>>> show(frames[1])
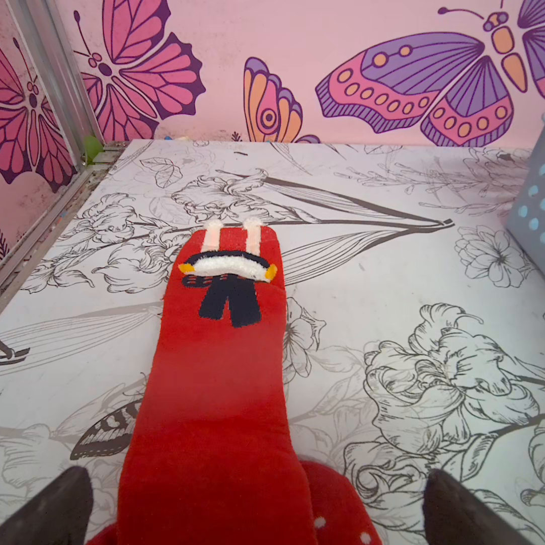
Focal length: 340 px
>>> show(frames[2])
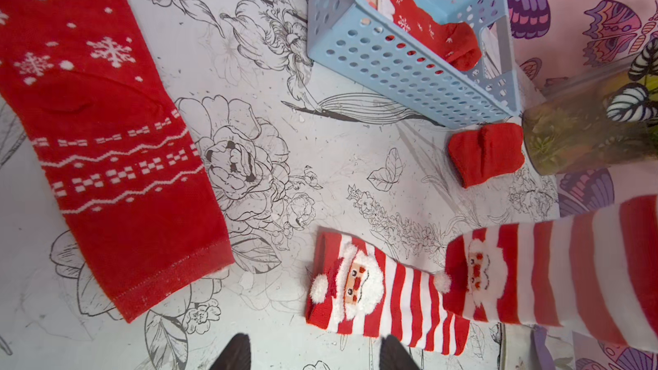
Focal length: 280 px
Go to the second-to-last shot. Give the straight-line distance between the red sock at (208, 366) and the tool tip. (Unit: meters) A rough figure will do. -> 0.10 m
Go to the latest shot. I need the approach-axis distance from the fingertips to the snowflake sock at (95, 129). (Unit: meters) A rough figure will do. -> 0.11 m
